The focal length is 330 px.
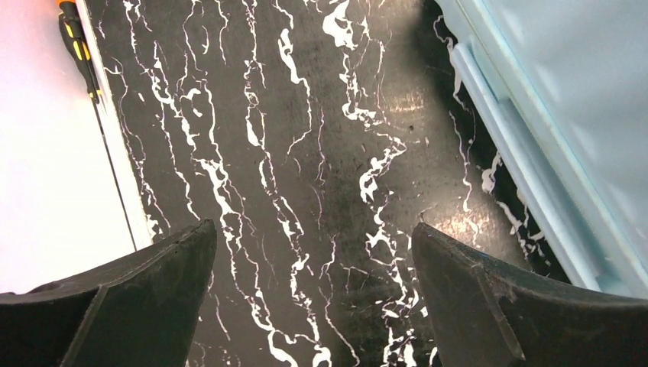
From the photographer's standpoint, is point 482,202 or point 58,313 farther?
point 482,202

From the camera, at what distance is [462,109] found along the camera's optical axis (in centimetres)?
29.0

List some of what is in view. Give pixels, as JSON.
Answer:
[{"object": "luggage", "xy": [565, 115]}]

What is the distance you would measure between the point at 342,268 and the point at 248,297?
4.25 inches

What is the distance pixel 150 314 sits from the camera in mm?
91

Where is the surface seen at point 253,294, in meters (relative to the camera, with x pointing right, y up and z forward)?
(-0.069, -0.115, 0.351)

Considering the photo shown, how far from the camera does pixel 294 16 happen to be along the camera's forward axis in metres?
0.311

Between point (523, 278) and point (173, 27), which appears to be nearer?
point (523, 278)

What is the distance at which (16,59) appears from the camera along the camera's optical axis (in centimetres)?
33.8

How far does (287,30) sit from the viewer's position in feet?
1.029

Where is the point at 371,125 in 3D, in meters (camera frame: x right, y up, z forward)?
(0.050, 0.057, 0.307)

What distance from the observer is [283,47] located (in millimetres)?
316

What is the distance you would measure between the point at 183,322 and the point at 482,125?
0.277 m

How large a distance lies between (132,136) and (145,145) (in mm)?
19

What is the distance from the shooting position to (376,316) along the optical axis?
326 millimetres

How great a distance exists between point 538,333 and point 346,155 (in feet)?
0.848

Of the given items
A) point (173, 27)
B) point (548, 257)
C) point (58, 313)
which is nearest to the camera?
point (58, 313)

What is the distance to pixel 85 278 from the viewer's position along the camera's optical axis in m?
0.081
